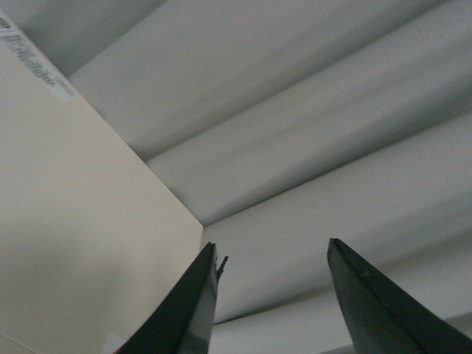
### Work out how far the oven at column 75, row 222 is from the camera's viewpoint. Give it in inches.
I'd estimate 7.5 inches.

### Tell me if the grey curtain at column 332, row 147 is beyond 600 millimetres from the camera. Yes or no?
no

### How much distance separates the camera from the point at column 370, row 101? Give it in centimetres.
Its depth is about 24.9 centimetres.

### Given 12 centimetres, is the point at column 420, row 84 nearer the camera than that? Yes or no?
no

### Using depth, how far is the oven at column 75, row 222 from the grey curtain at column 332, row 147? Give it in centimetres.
It's about 22.2 centimetres.

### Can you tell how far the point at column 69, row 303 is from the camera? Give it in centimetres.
Close to 16.1 centimetres.

